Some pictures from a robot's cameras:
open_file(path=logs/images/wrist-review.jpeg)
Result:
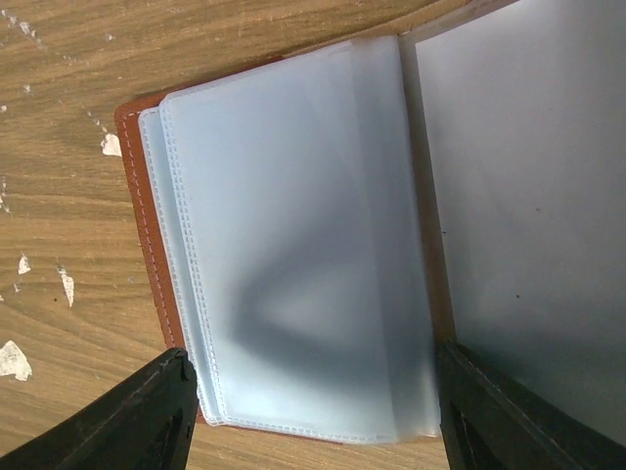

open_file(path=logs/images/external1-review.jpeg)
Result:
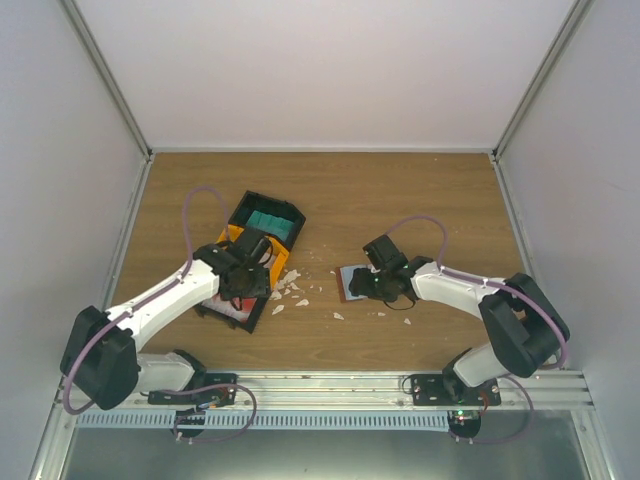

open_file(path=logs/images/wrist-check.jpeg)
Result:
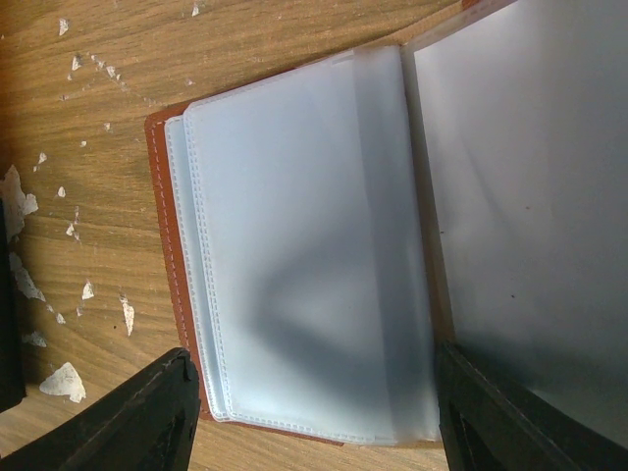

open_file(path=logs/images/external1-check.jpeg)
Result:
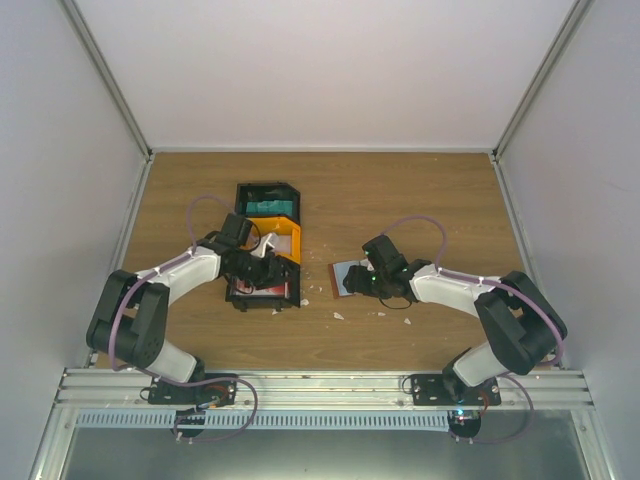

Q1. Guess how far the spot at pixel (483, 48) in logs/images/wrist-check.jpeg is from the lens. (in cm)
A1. 8.5

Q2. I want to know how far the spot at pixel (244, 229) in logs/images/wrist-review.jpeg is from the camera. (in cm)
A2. 10.2

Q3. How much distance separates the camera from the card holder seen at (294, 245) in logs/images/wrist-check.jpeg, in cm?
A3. 9.9

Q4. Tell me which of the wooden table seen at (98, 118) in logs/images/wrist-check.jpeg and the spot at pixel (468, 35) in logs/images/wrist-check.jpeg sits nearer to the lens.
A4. spot at pixel (468, 35) in logs/images/wrist-check.jpeg

